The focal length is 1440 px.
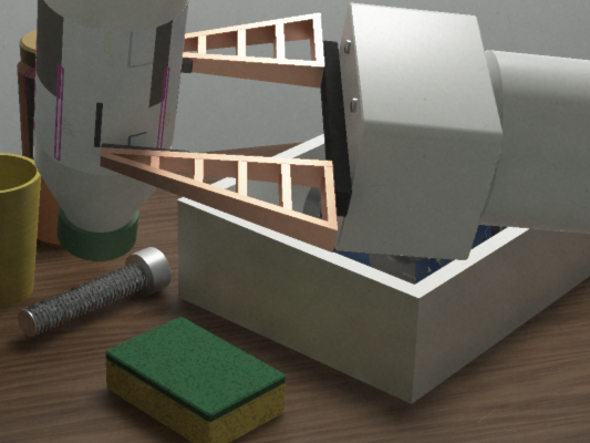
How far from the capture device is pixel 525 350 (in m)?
0.950

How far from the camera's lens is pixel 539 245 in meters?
0.964

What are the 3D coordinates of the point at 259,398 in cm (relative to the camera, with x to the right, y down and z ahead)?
(-2.1, 10.5, 85.4)

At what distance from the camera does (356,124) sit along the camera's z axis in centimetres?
48.3

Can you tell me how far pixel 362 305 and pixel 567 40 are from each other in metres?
0.884

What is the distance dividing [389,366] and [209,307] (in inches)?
6.00

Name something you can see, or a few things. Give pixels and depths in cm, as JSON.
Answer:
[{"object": "sponge", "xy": [195, 383], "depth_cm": 85.3}, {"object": "bottle", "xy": [106, 65], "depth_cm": 46.6}, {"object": "bolt", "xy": [99, 292], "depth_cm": 96.6}]

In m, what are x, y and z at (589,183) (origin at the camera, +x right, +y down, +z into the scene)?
(0.103, -0.013, 0.499)

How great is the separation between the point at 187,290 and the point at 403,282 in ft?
0.609

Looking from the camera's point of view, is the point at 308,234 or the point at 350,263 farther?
the point at 350,263

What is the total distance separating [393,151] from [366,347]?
435 mm

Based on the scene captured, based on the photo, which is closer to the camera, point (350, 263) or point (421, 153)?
point (421, 153)

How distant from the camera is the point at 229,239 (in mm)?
949

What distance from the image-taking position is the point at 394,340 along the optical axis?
88.2cm

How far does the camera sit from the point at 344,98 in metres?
0.516

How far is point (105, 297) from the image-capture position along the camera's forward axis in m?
0.969

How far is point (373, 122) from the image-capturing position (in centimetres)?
47.2

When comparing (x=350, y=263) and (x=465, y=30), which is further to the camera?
(x=350, y=263)
